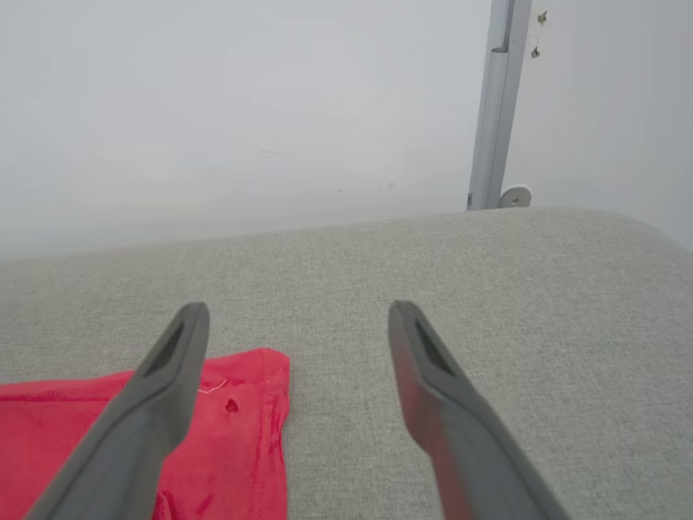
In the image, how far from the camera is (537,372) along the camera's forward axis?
0.945 feet

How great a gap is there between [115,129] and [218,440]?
1.352ft

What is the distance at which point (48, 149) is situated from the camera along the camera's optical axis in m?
0.490

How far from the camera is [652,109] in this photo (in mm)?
612

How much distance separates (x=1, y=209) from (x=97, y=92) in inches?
8.69

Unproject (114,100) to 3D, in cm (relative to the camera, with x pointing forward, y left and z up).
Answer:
(47.2, 26.7, 18.4)

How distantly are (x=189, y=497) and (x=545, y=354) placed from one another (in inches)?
8.88

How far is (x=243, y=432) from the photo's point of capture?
0.243 metres

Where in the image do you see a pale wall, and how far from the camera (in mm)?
[73,95], 459 mm

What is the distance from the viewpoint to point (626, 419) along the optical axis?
264 mm

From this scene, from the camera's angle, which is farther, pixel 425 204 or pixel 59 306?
pixel 425 204

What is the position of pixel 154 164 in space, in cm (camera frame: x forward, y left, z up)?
(52.6, 24.0, 11.9)

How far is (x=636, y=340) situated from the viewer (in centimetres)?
31.1

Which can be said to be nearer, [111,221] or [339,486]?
[339,486]

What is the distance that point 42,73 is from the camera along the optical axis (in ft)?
1.440

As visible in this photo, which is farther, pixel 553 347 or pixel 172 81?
pixel 172 81

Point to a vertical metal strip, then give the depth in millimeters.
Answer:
(504,58), 548 millimeters

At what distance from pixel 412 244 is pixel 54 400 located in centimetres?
29.3

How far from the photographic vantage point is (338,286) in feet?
1.154
